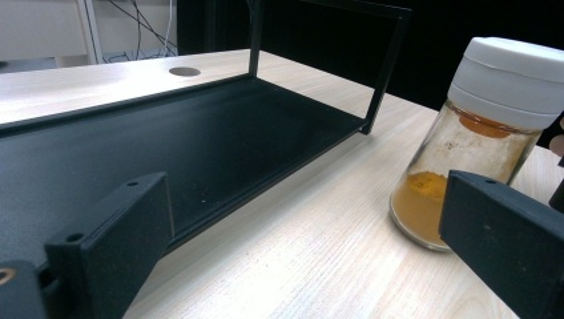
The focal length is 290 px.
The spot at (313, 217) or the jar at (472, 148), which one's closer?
jar at (472, 148)
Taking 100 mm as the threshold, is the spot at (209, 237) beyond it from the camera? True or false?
True.
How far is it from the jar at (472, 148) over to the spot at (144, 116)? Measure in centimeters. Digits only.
27.2
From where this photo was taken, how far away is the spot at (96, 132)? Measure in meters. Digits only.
0.243
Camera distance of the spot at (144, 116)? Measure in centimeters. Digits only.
28.1
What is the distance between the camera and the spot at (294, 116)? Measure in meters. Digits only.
0.329
